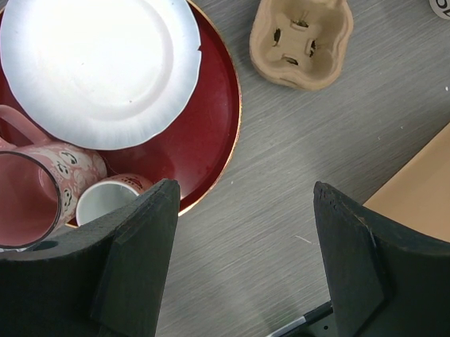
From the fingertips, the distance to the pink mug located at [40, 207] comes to 27.8 cm.
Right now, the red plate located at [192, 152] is 25.1 cm from the gripper tips.
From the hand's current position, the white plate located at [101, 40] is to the left.
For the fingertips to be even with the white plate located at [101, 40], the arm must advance 23.8 cm.
